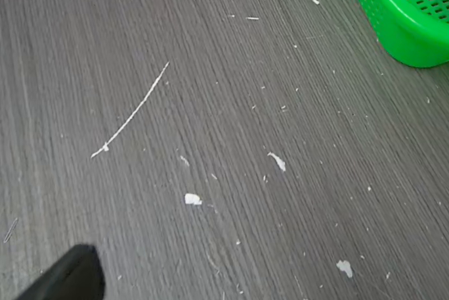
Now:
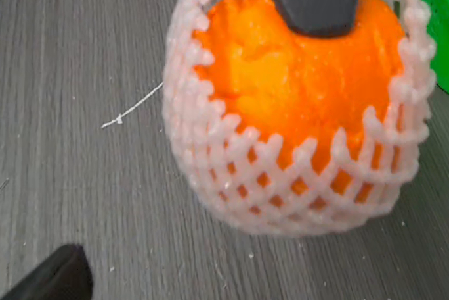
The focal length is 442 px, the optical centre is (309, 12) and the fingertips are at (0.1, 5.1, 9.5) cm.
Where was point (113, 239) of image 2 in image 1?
[117, 252]
